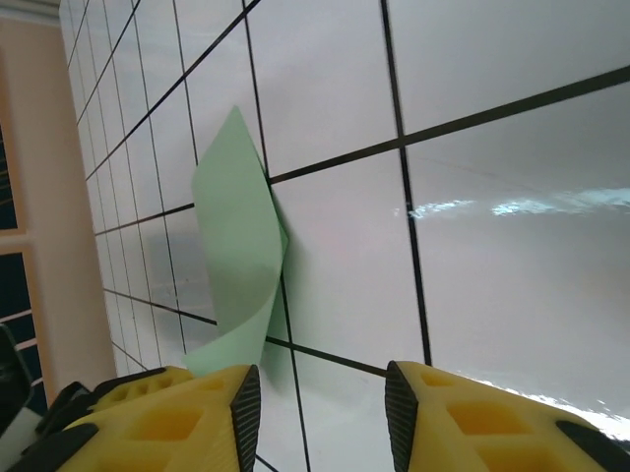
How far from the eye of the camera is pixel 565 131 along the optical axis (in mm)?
109

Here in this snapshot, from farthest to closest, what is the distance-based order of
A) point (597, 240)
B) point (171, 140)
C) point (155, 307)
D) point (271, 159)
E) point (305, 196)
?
1. point (155, 307)
2. point (171, 140)
3. point (271, 159)
4. point (305, 196)
5. point (597, 240)

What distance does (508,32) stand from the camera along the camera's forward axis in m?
0.117

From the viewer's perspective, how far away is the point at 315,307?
213mm

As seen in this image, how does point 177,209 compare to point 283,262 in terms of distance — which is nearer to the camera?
point 283,262

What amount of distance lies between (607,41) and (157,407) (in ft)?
0.443

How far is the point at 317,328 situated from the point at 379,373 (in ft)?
0.150

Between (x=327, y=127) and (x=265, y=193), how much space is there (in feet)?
0.221

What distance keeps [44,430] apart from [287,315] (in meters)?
0.140

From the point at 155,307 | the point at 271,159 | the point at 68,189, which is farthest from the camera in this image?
the point at 68,189

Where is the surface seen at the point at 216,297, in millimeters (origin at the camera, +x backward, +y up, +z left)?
(-316, -47, 80)

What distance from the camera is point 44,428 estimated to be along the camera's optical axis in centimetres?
20.5

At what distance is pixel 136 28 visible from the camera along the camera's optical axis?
37.7cm

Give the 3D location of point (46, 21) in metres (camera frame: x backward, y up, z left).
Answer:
(-0.699, 0.398, 0.486)

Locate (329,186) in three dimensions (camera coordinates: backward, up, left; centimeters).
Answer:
(-19.0, 2.6, -0.7)

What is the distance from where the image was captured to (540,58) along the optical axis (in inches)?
4.37

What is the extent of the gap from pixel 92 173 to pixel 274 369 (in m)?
0.565

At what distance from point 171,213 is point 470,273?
303 millimetres

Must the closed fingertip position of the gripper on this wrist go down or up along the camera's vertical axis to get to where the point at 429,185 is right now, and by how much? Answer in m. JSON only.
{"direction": "up", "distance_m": 0.055}

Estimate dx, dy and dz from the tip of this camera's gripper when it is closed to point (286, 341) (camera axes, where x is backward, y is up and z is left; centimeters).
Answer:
(-14.7, -2.8, 1.9)

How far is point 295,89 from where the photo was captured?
19.9cm

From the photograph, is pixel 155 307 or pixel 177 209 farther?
pixel 155 307

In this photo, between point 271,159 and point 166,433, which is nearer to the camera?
point 166,433

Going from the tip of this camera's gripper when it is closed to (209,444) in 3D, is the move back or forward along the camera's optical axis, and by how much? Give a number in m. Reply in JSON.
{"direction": "back", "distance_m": 0.033}

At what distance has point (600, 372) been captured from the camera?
110mm

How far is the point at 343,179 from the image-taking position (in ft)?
0.597

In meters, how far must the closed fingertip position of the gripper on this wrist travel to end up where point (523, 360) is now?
0.075
